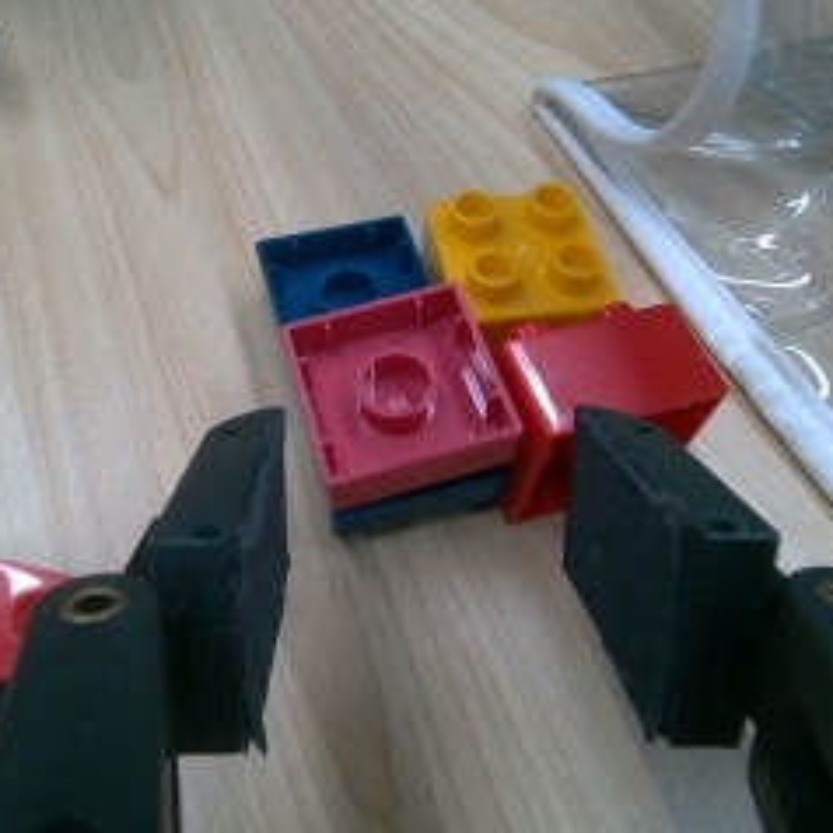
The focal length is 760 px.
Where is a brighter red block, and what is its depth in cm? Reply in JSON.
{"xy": [621, 362], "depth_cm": 12.0}
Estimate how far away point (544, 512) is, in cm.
13.8
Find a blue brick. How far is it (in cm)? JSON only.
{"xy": [344, 264], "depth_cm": 15.8}
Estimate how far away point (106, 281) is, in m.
0.17
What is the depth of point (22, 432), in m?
0.15
